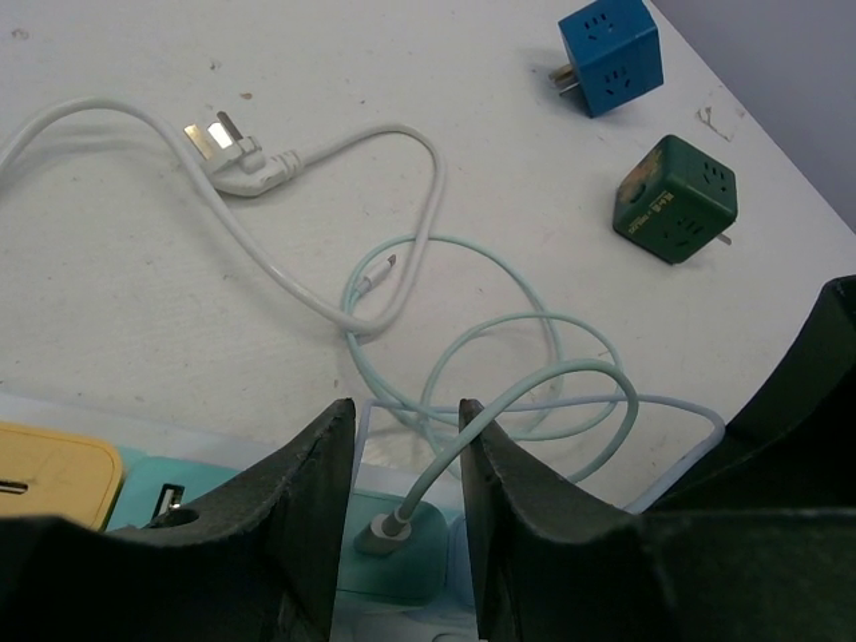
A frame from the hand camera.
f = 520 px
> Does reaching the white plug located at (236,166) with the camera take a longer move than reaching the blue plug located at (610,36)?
no
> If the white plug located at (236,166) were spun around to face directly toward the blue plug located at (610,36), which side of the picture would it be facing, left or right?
right
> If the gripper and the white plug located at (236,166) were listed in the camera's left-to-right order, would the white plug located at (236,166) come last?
no
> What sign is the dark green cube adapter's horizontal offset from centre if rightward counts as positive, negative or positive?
positive
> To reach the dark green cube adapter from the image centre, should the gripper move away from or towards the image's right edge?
towards
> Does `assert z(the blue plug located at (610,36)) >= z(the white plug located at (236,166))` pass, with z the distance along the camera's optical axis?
yes
